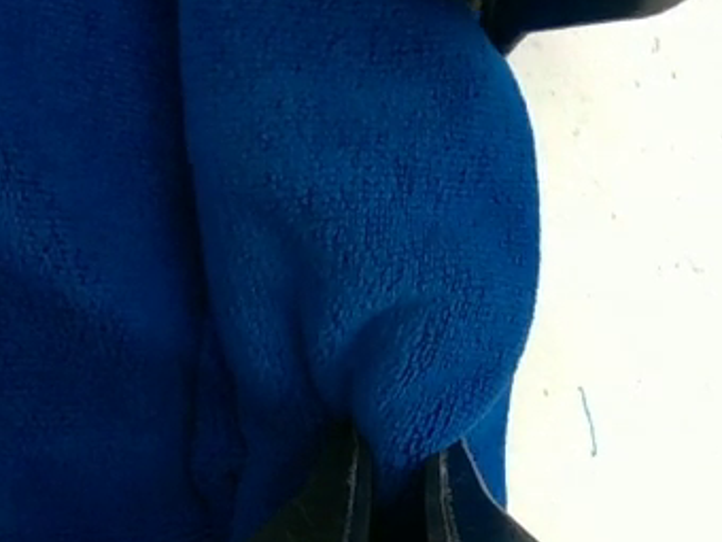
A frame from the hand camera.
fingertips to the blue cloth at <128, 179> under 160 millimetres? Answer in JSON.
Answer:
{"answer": true}
